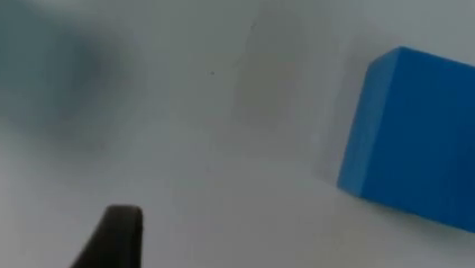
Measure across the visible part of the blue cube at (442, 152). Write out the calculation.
Real size ≈ 5.1 cm
Edges: (424, 217), (467, 64)
Apparent size = √((467 − 424)² + (217 − 64)²) = 159 px
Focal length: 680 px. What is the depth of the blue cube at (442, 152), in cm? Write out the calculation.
Depth = focal length × real size ÷ apparent size = 680 × 5.1 ÷ 159 = 21.8 cm
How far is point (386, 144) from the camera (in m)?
0.221
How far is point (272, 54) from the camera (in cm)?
27.7
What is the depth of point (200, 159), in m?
0.275
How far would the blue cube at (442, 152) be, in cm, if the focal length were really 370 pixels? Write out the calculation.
Depth = focal length × real size ÷ apparent size = 370 × 5.1 ÷ 159 = 11.9 cm
